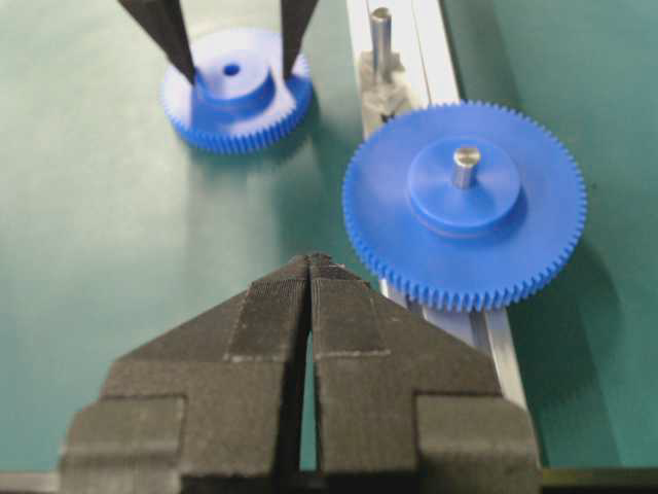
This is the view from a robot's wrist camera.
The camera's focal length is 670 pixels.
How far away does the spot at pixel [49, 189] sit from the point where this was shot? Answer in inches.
It's about 16.8 inches away.
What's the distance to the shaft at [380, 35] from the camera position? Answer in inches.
14.9 inches or so.
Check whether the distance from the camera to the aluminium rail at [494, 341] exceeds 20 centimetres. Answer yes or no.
yes
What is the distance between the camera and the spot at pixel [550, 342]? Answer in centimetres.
34.6 centimetres, roughly.
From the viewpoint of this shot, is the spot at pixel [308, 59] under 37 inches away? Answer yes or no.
yes
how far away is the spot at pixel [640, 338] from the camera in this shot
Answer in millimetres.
Approximately 343 millimetres.
